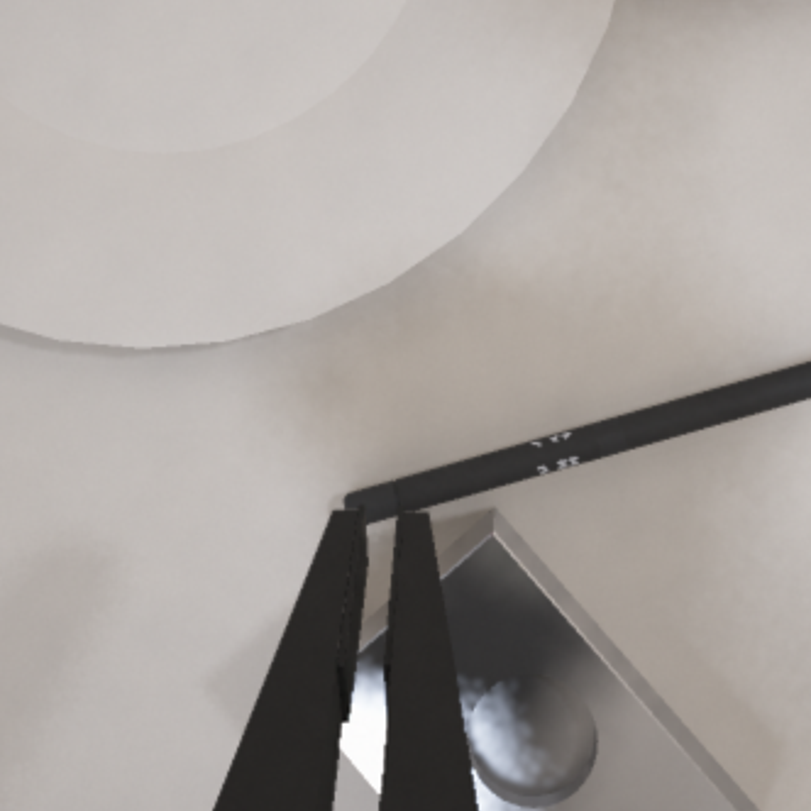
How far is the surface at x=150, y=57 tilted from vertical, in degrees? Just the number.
90
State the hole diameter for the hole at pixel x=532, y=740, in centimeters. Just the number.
2.7
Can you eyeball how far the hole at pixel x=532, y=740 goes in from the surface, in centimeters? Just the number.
0.6
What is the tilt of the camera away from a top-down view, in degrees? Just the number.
6
